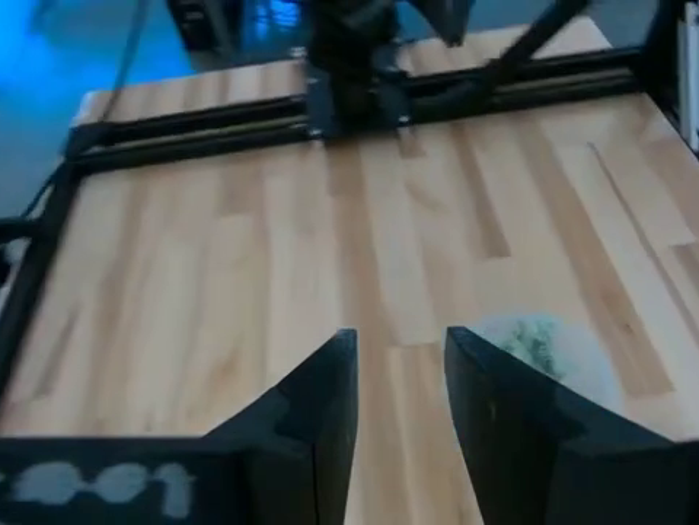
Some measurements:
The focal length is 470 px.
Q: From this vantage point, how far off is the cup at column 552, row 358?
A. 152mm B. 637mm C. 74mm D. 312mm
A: D
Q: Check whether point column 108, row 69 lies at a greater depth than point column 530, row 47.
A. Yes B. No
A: A
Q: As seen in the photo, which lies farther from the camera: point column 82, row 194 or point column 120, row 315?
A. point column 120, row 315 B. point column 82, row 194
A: B
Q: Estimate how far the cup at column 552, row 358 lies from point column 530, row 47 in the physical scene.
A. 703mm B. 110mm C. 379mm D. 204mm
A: C
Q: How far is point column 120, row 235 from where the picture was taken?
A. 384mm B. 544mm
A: B
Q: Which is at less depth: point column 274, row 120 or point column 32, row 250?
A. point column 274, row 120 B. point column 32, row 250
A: B
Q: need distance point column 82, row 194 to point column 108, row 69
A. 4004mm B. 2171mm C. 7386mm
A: B
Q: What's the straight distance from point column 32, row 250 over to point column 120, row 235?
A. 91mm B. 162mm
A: A
